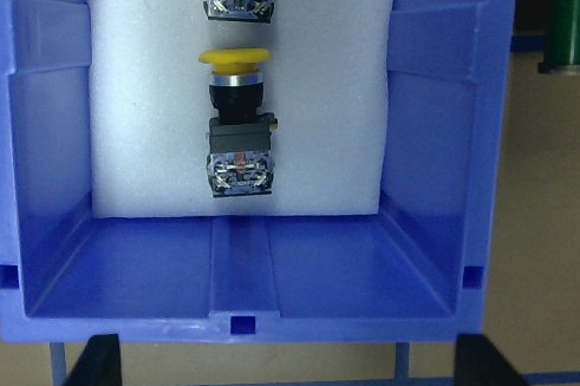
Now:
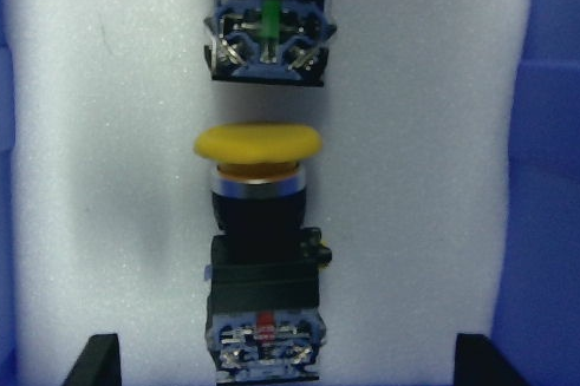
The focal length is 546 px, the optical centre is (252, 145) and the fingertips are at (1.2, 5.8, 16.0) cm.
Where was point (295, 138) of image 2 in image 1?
[256, 52]
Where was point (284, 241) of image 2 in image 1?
[250, 114]
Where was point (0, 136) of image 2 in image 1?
[83, 56]
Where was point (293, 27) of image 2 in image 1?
out of view
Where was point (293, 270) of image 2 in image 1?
[255, 128]
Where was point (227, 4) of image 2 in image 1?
out of view
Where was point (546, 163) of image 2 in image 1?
[409, 70]
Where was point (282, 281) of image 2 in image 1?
[250, 134]
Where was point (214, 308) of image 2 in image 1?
[211, 151]
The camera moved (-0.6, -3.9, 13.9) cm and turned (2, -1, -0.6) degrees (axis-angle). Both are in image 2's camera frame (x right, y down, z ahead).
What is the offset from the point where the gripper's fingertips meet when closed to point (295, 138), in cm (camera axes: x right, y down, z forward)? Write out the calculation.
Match in image 1: (256, 52)
Lens distortion: small
Corrected for the turn = (256, 52) rotated by (-2, 1, 0.6) degrees = (266, 72)
Parallax in y = 72 - 138 = -66 px
Pixels from centre = 72 - 145 = -73 px
Depth = (focal length * move down - pixels from centre * move ahead) / parallax = (546 * (-3.9) - (-73) * 13.9) / (-66) = (-2129.4 - (-1014.7)) / (-66) = -1114.7 / (-66) = 16.9 cm
Right of the camera = (x - centre x) * depth / focal length = (295 - 252) * 16.9 / 546 = 1.3 cm
Down from the camera = (y - centre y) * depth / focal length = (138 - 145) * 16.9 / 546 = -0.2 cm
Offset = (right, down, depth) - fingertips = (1.3, -0.2, 16.9) - (1.2, 5.8, 16.0) = (0.1, -6.0, 0.9) cm
Between the fingers? no
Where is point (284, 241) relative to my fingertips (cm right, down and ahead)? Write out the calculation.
Match in image 1: (250, 114)
Lens distortion: small
Corrected for the turn = (250, 114) rotated by (-2, 1, 0.6) degrees = (260, 133)
Parallax in y = 133 - 241 = -108 px
Pixels from centre = 133 - 145 = -12 px
Depth = (focal length * move down - pixels from centre * move ahead) / parallax = (546 * (-3.9) - (-12) * 13.9) / (-108) = (-2129.4 - (-166.8)) / (-108) = -1962.6 / (-108) = 18.2 cm
Right of the camera = (x - centre x) * depth / focal length = (284 - 252) * 18.2 / 546 = 1.1 cm
Down from the camera = (y - centre y) * depth / focal length = (241 - 145) * 18.2 / 546 = 3.2 cm
Offset = (right, down, depth) - fingertips = (1.1, 3.2, 18.2) - (1.2, 5.8, 16.0) = (-0.1, -2.6, 2.2) cm
Between the fingers? no
